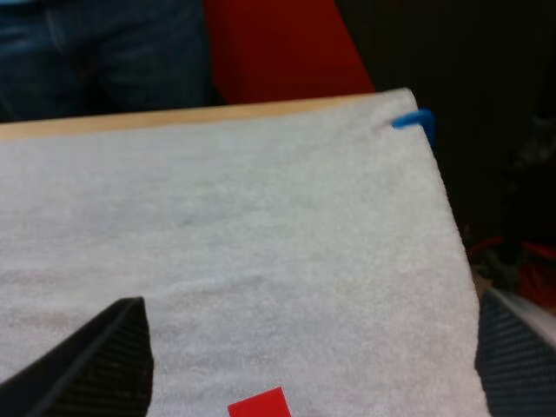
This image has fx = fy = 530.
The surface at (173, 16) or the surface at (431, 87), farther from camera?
the surface at (431, 87)
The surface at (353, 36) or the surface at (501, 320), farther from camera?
the surface at (353, 36)
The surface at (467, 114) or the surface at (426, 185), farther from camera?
the surface at (467, 114)
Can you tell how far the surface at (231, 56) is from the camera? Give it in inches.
38.2 inches
